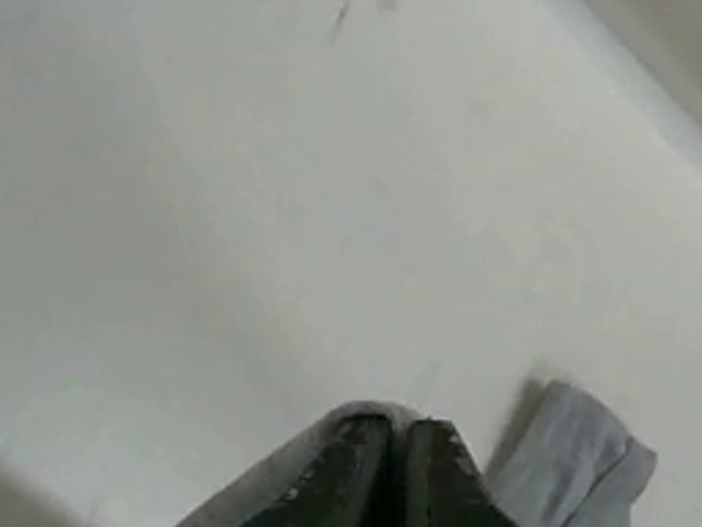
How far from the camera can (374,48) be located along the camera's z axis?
1.160 ft

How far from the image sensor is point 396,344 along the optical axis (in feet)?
1.11

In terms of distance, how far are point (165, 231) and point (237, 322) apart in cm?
3.3

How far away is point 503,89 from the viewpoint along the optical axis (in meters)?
0.38

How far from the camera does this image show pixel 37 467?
0.28m

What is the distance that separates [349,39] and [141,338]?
120 millimetres

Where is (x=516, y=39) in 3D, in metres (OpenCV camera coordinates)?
(0.060, -0.080, 0.388)

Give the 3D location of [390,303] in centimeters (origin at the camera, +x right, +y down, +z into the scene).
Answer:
(1.3, 1.3, 34.1)

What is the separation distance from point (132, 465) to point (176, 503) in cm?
1.6

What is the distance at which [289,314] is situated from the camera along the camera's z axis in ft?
1.05

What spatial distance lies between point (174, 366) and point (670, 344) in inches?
7.95

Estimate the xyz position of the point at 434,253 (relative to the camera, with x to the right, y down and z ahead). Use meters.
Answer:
(0.028, -0.003, 0.352)

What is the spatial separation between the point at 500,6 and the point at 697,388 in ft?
0.54

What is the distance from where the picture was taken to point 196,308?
1.005 feet

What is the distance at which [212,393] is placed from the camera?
304 mm

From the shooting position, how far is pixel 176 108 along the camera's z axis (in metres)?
0.31

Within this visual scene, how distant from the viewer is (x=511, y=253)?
1.214 feet
